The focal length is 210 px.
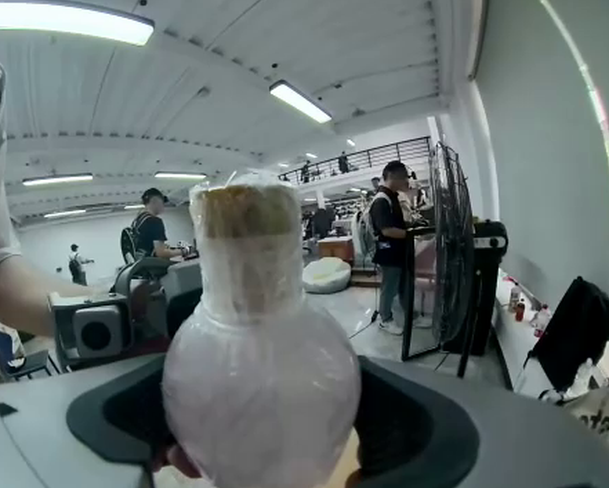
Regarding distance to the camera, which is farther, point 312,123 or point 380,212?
point 312,123

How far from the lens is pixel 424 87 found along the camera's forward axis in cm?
269.6

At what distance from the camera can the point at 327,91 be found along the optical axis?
2.706 metres

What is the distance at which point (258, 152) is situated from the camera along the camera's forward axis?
481.9 cm

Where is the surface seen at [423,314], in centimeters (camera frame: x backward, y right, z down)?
(-233.4, 144.2, 81.6)

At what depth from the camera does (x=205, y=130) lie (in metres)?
3.101

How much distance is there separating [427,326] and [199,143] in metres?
4.576

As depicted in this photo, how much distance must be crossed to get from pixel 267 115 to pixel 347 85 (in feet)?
4.315

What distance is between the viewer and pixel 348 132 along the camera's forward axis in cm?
386.5

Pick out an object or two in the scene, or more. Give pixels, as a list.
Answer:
- bulb (260,372)

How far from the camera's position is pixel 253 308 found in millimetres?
72

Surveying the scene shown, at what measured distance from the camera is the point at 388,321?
2209 mm

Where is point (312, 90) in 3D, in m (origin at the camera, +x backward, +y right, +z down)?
(-2.620, 0.179, -2.142)

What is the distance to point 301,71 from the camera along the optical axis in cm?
214.5

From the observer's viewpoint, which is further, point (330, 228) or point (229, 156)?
point (330, 228)

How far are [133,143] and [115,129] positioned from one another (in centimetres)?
45.5

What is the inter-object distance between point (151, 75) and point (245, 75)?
3.306 ft

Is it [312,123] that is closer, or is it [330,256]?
[312,123]
